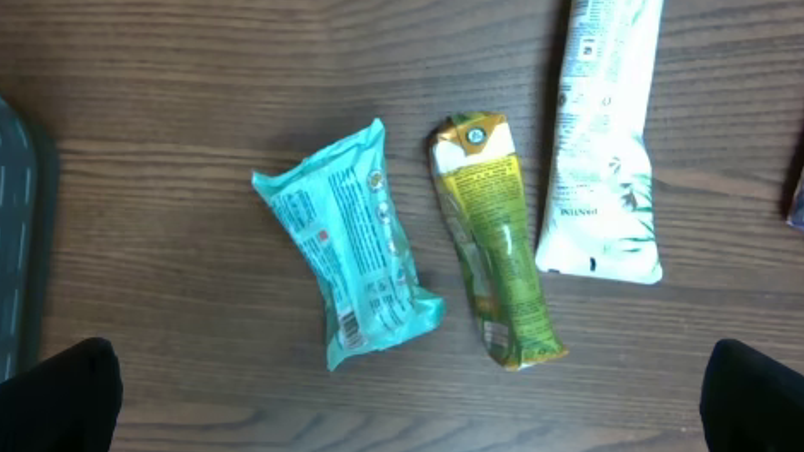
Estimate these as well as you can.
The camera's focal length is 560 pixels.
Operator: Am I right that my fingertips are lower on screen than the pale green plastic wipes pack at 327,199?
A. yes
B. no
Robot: A
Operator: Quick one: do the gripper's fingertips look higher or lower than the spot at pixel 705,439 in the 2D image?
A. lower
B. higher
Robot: B
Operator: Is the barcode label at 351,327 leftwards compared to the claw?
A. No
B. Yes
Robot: B
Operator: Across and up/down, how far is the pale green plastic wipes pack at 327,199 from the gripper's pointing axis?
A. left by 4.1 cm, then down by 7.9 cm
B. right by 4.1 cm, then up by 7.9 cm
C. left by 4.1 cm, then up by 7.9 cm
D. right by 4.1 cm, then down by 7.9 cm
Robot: A
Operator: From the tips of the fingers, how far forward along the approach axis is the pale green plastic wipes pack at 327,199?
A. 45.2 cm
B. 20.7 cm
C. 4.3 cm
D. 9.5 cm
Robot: B
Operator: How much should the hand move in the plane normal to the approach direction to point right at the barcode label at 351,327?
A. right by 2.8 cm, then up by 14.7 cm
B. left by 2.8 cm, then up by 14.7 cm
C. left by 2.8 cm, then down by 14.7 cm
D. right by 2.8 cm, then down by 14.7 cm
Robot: C
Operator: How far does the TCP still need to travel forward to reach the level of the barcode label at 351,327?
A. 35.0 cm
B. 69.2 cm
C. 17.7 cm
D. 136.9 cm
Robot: C
